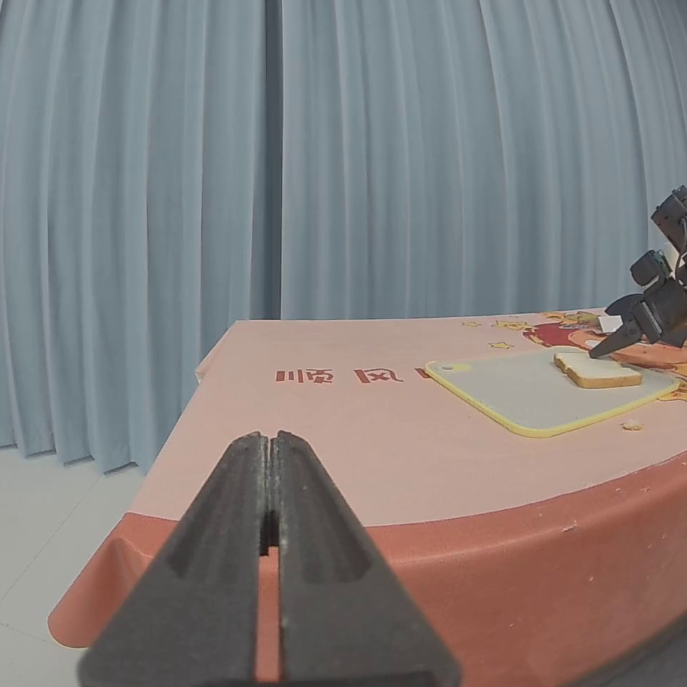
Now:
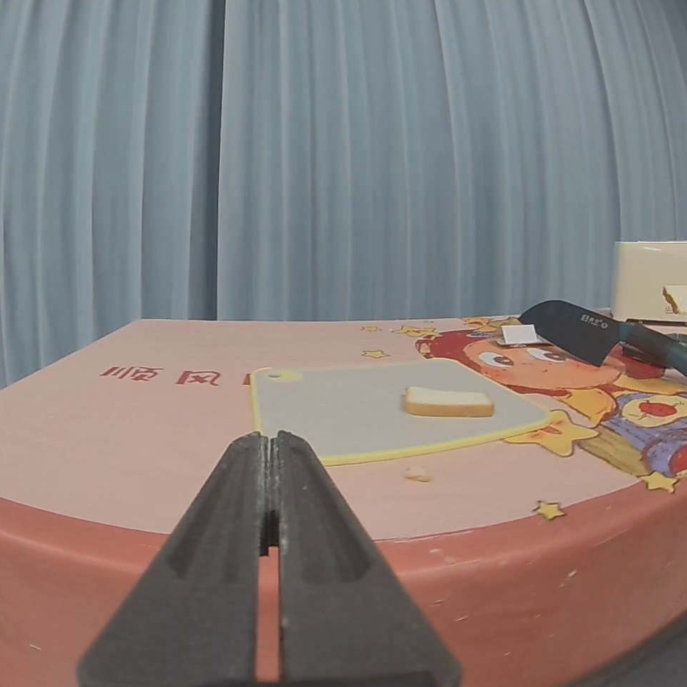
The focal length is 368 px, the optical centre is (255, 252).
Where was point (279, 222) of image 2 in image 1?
[340, 223]
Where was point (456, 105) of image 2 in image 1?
[503, 111]
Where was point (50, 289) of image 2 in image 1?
[99, 290]
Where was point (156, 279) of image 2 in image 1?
[214, 279]
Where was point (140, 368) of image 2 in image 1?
[309, 370]
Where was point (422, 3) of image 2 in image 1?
[468, 10]
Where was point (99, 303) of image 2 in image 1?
[154, 305]
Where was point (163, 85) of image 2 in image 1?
[219, 83]
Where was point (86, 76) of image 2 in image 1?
[135, 71]
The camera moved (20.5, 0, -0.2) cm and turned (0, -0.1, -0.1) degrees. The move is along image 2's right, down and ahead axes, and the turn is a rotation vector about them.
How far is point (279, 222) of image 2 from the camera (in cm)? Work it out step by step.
Same point in image 1: (340, 223)
Lens distortion: small
With the camera's turn undone = (340, 223) rotated by (0, 0.1, 0.1) degrees = (341, 223)
Parallax in x = 341 − 279 = 62 px
Pixels from centre = 341 − 255 = 86 px
Depth = (focal length × move right − pixels from centre × move ahead) ÷ parallax = (368 × 20.5 − 86 × (-0.2)) ÷ 62 = (7544 − (-17.2)) ÷ 62 = 7561.2 ÷ 62 = 122.0 cm
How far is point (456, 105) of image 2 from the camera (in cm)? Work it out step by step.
Same point in image 1: (503, 111)
Lens distortion: too large to triangulate
Depth by eye ≈ 114.3 cm
